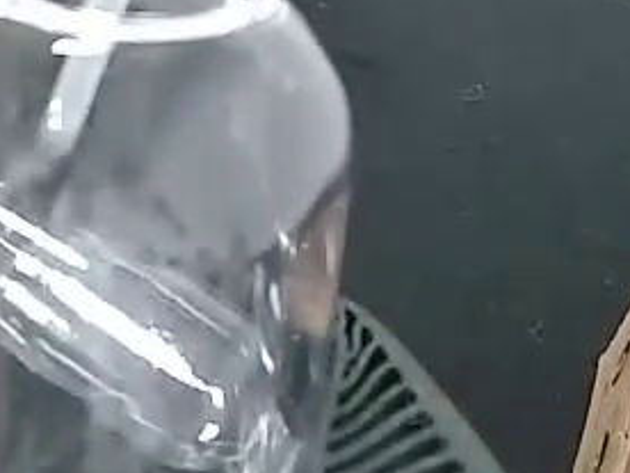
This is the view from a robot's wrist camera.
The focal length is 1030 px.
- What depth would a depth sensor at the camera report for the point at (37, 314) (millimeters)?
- 122 mm
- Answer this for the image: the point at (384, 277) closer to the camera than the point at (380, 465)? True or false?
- False
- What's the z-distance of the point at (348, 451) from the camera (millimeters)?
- 129 mm
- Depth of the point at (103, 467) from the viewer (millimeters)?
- 127 mm
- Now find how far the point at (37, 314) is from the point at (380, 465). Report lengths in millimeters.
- 44 mm
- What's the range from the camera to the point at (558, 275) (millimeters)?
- 324 mm
